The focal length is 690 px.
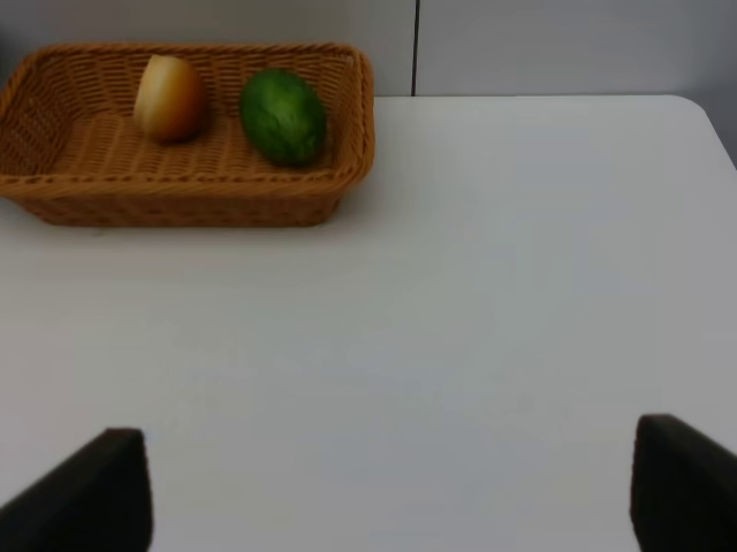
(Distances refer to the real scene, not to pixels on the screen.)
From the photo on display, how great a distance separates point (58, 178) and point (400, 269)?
9.83 inches

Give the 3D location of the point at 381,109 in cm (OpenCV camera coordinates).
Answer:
(1.4, -16.5, 66.9)

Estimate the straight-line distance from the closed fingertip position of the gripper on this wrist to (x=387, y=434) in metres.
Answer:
0.31

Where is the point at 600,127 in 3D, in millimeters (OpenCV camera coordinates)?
(215, -142, 644)

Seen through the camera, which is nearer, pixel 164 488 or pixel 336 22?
pixel 164 488

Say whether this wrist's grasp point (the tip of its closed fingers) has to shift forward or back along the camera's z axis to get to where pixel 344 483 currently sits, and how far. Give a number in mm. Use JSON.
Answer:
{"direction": "forward", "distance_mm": 282}

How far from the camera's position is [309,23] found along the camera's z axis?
2.041 ft

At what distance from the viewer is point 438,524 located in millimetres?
383

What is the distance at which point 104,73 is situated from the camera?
61.2cm

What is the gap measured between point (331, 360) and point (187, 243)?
16.3cm

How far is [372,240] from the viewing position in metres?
0.54

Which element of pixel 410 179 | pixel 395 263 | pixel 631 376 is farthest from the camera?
pixel 410 179

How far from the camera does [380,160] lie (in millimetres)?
615

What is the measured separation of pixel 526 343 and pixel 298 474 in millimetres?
176

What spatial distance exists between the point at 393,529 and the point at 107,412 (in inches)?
7.59

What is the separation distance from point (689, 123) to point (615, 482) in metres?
0.39

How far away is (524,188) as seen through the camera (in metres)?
0.58

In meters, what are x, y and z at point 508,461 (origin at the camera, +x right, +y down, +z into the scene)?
(0.083, 0.106, 0.409)

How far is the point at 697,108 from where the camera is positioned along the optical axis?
66.5 cm

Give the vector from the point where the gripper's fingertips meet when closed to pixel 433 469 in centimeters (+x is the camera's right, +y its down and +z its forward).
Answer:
(3.4, 8.0, 28.7)

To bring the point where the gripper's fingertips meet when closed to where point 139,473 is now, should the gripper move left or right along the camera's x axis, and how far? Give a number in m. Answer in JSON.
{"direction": "left", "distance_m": 0.043}

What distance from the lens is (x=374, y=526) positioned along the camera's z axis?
1.258 ft

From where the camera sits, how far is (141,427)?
16.90 inches

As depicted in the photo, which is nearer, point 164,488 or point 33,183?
point 164,488

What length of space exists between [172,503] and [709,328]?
0.36m

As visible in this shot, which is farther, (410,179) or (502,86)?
(502,86)

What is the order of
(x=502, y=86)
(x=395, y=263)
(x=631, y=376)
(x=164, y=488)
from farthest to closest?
(x=502, y=86)
(x=395, y=263)
(x=631, y=376)
(x=164, y=488)
